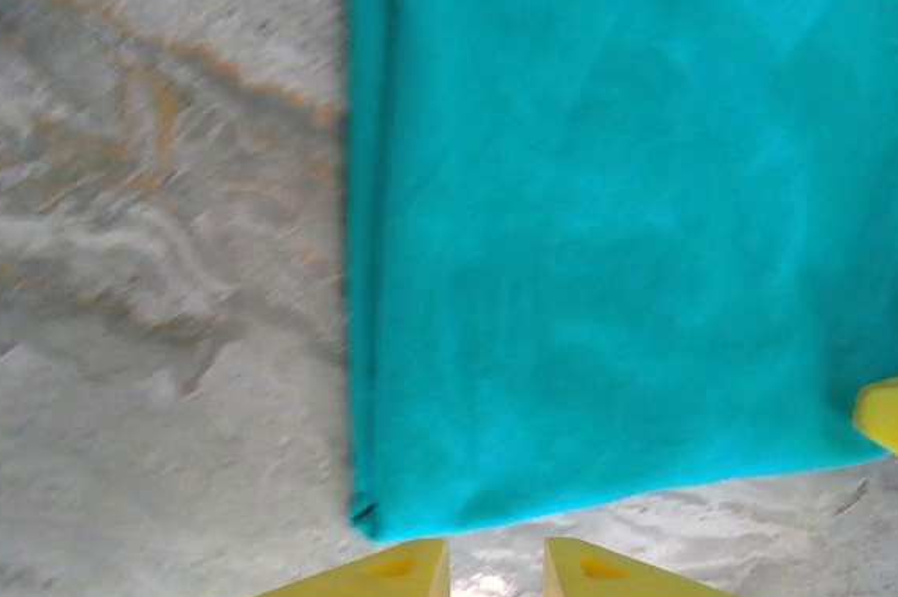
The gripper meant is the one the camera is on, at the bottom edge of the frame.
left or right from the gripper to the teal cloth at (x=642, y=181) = Right.
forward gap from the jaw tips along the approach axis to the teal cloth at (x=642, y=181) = 0.108 metres.
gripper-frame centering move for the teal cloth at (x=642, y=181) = 0.041 metres to the right, then 0.037 metres up.
